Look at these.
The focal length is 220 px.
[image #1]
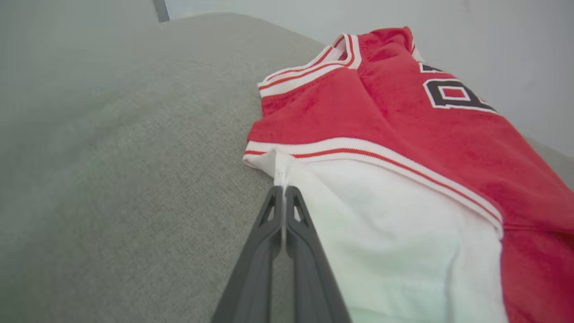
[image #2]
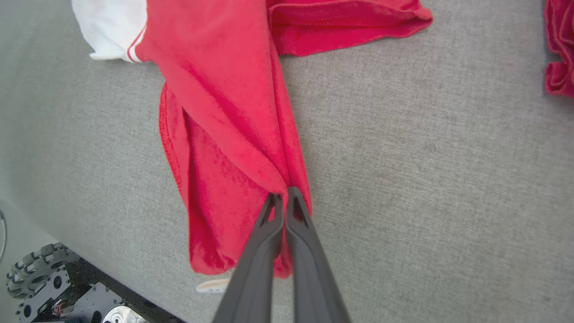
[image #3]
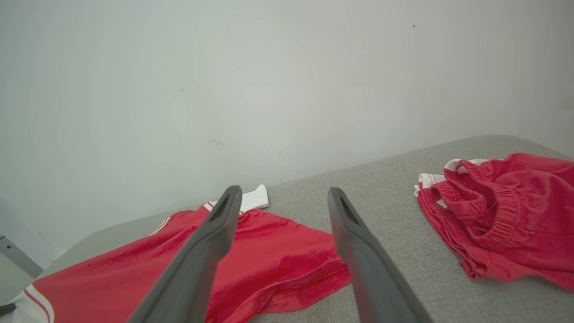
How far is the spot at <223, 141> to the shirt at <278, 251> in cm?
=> 43.0
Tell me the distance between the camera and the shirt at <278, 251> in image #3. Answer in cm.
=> 25.7
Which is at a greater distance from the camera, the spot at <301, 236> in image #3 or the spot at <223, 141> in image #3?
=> spot at <223, 141> in image #3
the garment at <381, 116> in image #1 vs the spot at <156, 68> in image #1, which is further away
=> spot at <156, 68> in image #1
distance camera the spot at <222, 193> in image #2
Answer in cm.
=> 12.8
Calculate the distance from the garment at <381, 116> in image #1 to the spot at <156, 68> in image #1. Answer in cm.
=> 22.9
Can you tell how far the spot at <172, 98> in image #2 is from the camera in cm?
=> 14.3
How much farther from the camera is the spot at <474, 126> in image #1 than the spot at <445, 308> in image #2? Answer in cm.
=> 2.6
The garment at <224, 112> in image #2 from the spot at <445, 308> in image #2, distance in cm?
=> 15.1
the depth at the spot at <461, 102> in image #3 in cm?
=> 50.9
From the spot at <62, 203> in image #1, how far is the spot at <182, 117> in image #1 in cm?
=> 9.9
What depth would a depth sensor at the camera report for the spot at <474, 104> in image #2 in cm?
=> 12.1
